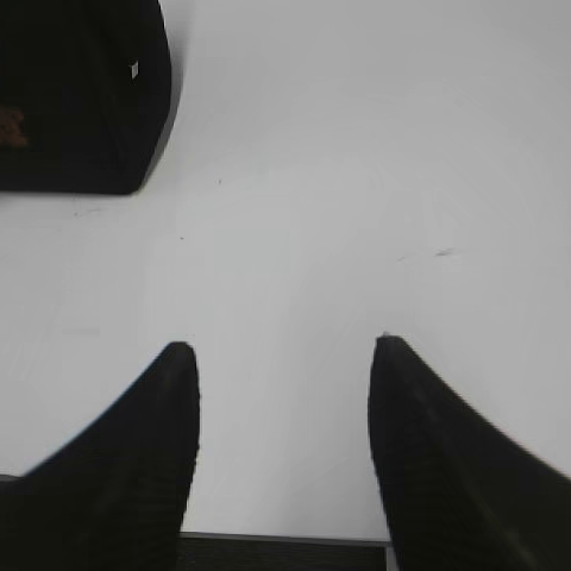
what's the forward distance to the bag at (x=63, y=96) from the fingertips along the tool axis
Approximately 28.0 cm.
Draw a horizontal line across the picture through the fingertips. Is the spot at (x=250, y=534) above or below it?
In the picture, the spot at (x=250, y=534) is below the fingertips.
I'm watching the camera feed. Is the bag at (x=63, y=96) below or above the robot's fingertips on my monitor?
The bag at (x=63, y=96) appears above the robot's fingertips in the picture.
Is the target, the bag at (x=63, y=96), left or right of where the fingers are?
Pretty sure it's left.
